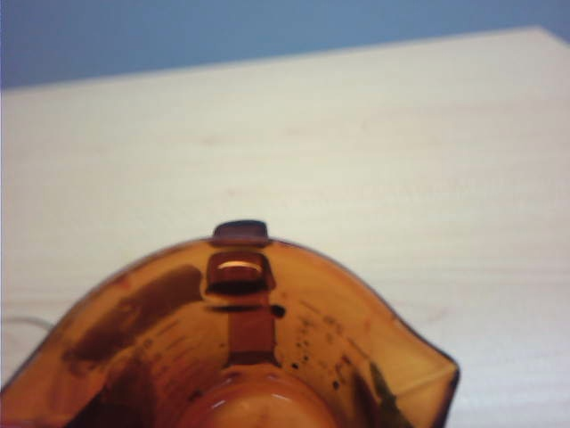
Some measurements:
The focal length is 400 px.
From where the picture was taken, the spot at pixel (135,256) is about 0.234 metres away.
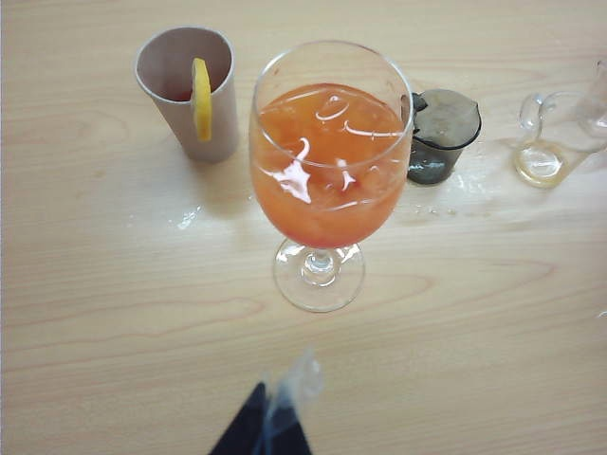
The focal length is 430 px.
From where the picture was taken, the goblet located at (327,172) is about 0.171 metres away.
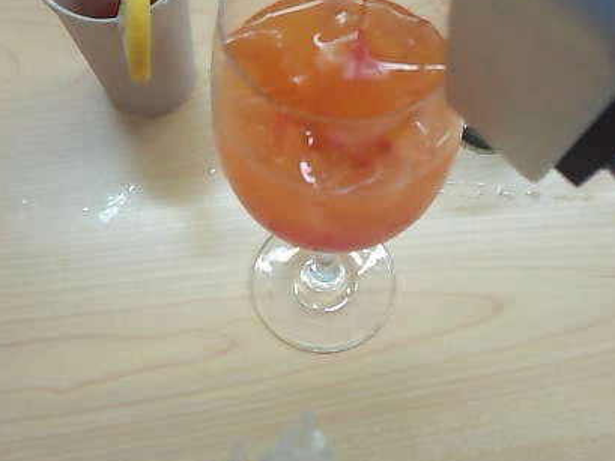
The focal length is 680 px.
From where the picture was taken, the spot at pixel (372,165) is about 0.179 metres away.
